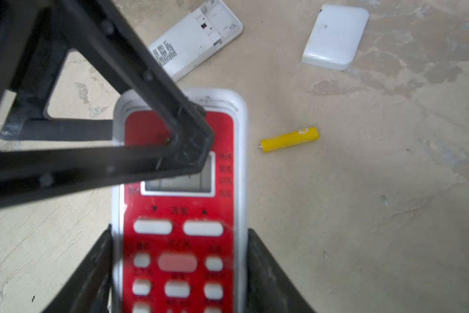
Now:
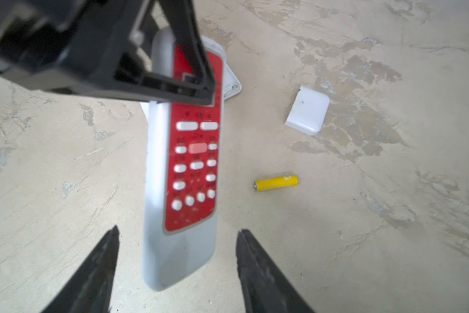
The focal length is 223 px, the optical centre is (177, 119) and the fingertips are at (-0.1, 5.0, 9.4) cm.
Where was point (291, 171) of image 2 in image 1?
[310, 121]
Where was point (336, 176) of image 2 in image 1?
[378, 121]
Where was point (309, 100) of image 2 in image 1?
[336, 21]
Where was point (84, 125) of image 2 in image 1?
[81, 104]
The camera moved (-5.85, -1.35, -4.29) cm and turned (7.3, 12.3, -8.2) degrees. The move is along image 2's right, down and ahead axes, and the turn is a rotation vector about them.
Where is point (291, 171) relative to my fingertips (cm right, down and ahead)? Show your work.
Match in image 1: (310, 121)
Lens distortion: small
With the camera's turn undone = (310, 121) rotated by (-7.3, -12.3, 8.2) degrees = (250, 162)
Shift in x = 250 - 291 = -41 px
Pixels from centre = 250 - 177 = 73 px
Depth = (focal length · move right - pixels from centre · move ahead) / shift = (223 · (-5.85) - 73 · (-4.29)) / (-41) = (-1304.55 - (-313.17)) / (-41) = -991.38 / (-41) = 24.2 cm
Right of the camera ≈ 12.4 cm
Down from the camera ≈ 5.3 cm
From the fingertips = (right, down, depth) - fingertips = (12.4, 5.3, 24.2) - (-0.1, 5.0, 9.4) = (12.5, 0.3, 14.8) cm
Would closing now pinch that exact spot? no
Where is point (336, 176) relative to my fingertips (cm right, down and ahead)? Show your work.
Match in image 1: (378, 121)
Lens distortion: small
With the camera's turn undone = (378, 121) rotated by (-7.3, -12.3, 8.2) degrees = (303, 169)
Shift in x = 303 - 336 = -33 px
Pixels from centre = 303 - 177 = 126 px
Depth = (focal length · move right - pixels from centre · move ahead) / shift = (223 · (-5.85) - 126 · (-4.29)) / (-33) = (-1304.55 - (-540.54)) / (-33) = -764.01 / (-33) = 23.2 cm
Right of the camera ≈ 16.5 cm
Down from the camera ≈ 5.6 cm
From the fingertips = (right, down, depth) - fingertips = (16.5, 5.6, 23.2) - (-0.1, 5.0, 9.4) = (16.6, 0.6, 13.8) cm
Would closing now pinch that exact spot? no
